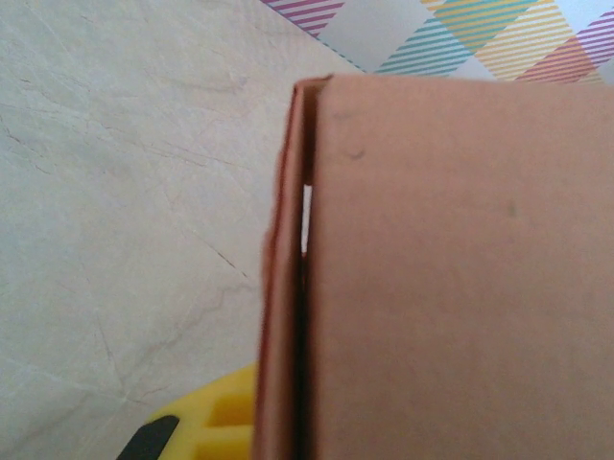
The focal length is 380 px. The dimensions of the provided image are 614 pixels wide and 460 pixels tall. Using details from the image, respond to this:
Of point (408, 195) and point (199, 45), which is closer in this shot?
point (408, 195)

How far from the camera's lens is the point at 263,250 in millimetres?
189

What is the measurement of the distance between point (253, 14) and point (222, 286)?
0.796 feet

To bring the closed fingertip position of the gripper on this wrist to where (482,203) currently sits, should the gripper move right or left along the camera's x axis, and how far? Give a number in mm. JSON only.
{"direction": "right", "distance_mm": 25}

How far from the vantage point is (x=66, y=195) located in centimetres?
13.8

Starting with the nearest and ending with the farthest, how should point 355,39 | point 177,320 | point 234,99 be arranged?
point 177,320 → point 234,99 → point 355,39

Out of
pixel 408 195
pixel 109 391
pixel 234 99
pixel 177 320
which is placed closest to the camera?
pixel 408 195

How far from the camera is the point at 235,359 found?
5.96 inches

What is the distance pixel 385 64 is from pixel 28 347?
43.4cm

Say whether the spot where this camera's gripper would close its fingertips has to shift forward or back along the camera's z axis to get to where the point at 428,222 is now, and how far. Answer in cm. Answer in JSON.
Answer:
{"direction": "back", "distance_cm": 4.0}

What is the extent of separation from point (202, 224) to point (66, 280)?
0.061 metres

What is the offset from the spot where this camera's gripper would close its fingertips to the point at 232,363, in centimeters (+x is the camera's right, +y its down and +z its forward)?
(-2.8, 1.8, 5.7)

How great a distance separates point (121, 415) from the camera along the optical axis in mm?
117

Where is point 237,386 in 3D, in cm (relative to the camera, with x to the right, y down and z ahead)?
(-1.3, 3.1, 7.5)

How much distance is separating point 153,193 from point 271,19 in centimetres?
23.0

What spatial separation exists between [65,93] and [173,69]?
0.066 m

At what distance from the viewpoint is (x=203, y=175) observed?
0.187 meters

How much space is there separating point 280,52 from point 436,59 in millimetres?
232

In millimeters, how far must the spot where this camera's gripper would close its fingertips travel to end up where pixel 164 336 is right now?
68

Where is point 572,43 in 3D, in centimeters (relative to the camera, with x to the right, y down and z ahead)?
(32.8, -22.8, 45.2)

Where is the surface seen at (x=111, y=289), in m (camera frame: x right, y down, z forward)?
(-0.067, 0.021, 0.133)

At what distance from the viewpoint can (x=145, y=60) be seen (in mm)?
198

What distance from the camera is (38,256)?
123 millimetres

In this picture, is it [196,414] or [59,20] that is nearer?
[196,414]

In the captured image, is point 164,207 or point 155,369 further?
point 164,207

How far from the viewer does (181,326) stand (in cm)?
14.4

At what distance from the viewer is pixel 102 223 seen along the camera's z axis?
0.142m
